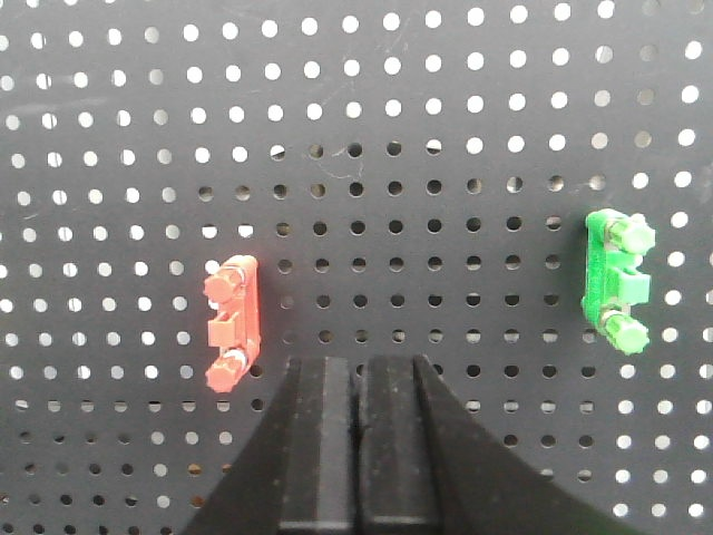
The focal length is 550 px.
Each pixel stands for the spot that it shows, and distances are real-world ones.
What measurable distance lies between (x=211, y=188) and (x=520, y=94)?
133 millimetres

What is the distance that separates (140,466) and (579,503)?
0.243m

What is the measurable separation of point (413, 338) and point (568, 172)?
0.093 m

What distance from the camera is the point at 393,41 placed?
0.218 metres

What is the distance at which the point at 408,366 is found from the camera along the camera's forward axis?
10.8 cm

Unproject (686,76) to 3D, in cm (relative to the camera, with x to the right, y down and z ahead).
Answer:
(12.8, -6.7, 21.4)

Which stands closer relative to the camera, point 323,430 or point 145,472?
point 323,430

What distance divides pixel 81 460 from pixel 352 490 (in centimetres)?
23.8

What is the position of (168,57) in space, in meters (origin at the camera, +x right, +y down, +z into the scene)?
(-0.076, -0.079, 0.228)

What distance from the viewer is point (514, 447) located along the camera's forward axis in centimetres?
24.0

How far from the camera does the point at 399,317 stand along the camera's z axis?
23.7 cm

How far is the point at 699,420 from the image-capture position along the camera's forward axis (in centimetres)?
23.4

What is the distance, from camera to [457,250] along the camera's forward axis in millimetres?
231

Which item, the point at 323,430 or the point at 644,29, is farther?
the point at 644,29

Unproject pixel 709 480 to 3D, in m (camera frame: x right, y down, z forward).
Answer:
(0.152, 0.100, 0.238)

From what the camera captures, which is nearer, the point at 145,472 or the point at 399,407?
the point at 399,407

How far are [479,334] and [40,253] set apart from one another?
19.6cm

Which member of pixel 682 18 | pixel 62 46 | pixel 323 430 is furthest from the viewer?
pixel 62 46

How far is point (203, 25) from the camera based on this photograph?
224 millimetres

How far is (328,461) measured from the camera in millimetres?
78

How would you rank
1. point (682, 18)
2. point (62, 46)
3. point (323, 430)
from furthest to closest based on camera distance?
point (62, 46)
point (682, 18)
point (323, 430)

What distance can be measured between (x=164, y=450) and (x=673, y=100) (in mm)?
264

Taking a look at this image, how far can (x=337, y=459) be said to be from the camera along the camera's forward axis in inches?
3.12
